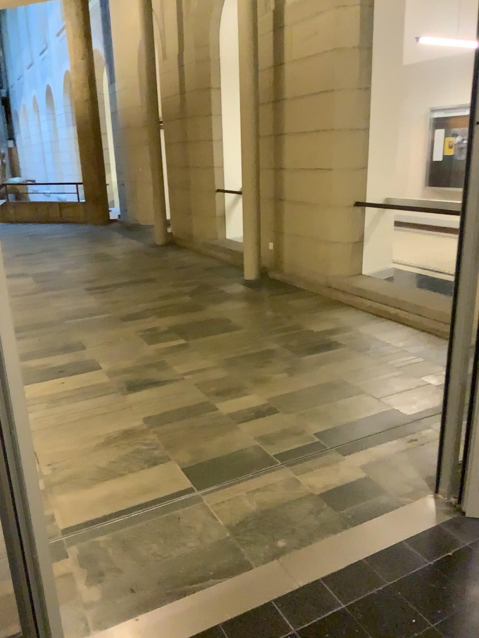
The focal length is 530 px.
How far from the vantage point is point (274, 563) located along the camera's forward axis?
199cm

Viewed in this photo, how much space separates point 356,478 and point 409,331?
2259 mm

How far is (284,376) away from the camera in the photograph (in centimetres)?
368

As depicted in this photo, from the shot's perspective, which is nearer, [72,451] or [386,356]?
[72,451]

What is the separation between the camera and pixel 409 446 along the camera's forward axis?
2748mm

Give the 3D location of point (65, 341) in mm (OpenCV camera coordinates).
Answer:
(-1456, 247, 4449)

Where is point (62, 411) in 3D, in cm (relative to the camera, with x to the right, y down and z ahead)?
(-107, 61, 323)

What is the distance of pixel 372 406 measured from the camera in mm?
3207

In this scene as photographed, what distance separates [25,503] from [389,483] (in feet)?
5.59

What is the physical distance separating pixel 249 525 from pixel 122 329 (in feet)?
9.38

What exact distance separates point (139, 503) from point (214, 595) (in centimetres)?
63

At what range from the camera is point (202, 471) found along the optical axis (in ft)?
8.52

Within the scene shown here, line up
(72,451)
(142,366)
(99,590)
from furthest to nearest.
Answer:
(142,366) > (72,451) > (99,590)

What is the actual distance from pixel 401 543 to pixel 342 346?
7.32 ft

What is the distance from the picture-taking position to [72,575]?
1.94m

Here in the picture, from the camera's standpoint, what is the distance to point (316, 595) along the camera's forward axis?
1.85 meters

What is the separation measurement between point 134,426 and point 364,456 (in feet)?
4.21

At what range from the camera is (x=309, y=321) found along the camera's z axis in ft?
15.8

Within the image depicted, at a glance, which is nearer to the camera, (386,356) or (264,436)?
(264,436)

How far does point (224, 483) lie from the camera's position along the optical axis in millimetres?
2488

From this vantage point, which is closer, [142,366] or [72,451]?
[72,451]

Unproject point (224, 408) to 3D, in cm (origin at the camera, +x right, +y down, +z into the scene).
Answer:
(-8, 59, 323)

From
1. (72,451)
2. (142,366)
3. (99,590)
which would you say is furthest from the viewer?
(142,366)
